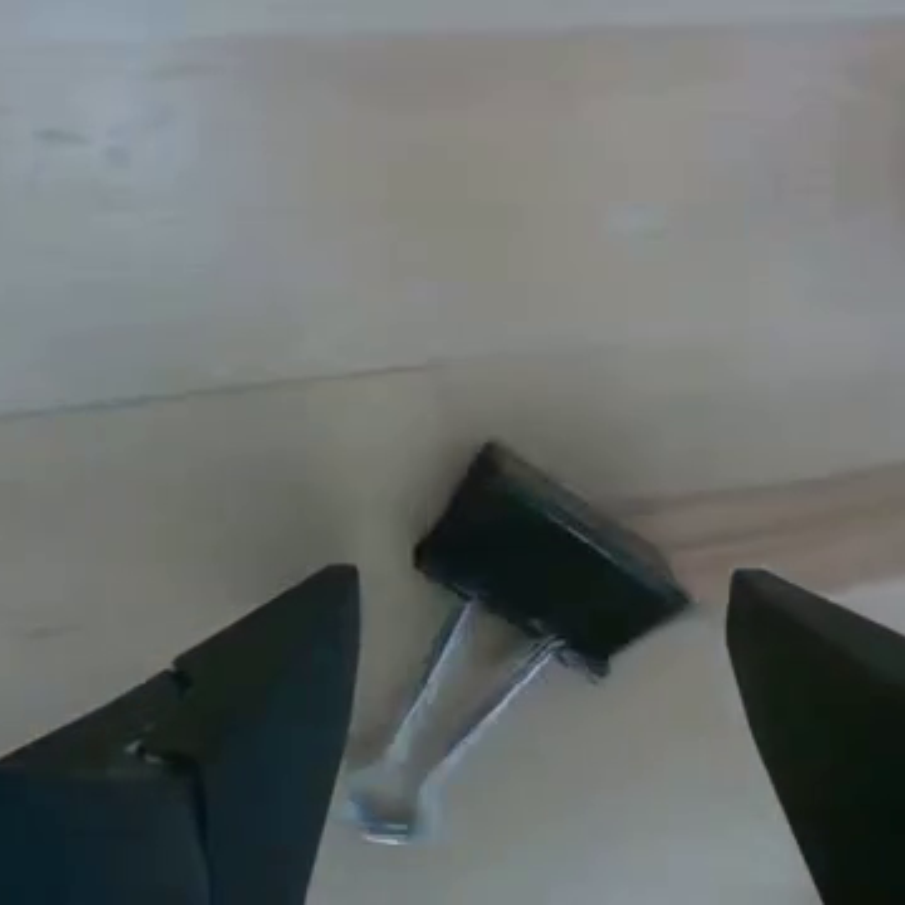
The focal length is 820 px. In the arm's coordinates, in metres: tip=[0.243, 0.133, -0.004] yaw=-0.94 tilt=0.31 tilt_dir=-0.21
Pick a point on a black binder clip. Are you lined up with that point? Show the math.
Black binder clip: pixel (544, 592)
Spot straight below the gripper: (539, 585)
Offset right in the image ≈ 0.000 m
Offset up in the image ≈ -0.001 m
Image right, in the arm's axes = (cos(yaw), sin(yaw)) = (cos(-0.94), sin(-0.94)) = (0.590, -0.808)
Image up, in the arm's axes = (-sin(yaw), cos(yaw)) = (0.808, 0.590)
Move = offset right · image right + offset up · image up = 0.000 · (0.590, -0.808) + (-0.001) · (0.808, 0.590) = (-0.001, -0.001) m
New position = tip + move = (0.243, 0.133) + (-0.001, -0.001) = (0.242, 0.132) m
Length of the move = √((-0.001)² + (-0.001)²) = 0.001 m
Lined up (within 0.02 m)? 0.001 < 0.02, so yes
